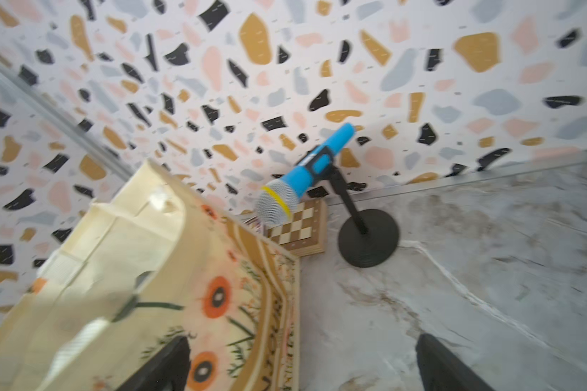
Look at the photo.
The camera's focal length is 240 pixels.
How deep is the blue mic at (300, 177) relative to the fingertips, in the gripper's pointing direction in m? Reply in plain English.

To be level with the blue mic at (300, 177), the gripper must still advance 0.226 m.

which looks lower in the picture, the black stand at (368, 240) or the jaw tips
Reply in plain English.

The jaw tips are lower in the picture.

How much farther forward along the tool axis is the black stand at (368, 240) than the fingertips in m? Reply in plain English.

The axial distance from the jaws to the black stand at (368, 240) is 0.299 m.

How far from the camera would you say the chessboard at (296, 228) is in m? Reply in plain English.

The camera depth at the chessboard at (296, 228) is 0.513 m.

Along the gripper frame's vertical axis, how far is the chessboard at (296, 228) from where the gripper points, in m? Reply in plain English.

In the gripper's own frame, the vertical correction needed to align with the chessboard at (296, 228) is 0.171 m down.

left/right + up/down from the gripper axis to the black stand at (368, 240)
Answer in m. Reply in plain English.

The alignment correction needed for the black stand at (368, 240) in the gripper's frame is 0.113 m right and 0.144 m down.

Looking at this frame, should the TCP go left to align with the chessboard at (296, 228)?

Yes

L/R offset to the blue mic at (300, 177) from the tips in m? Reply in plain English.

The lateral shift required before the jaws line up with the blue mic at (300, 177) is 0.007 m left.

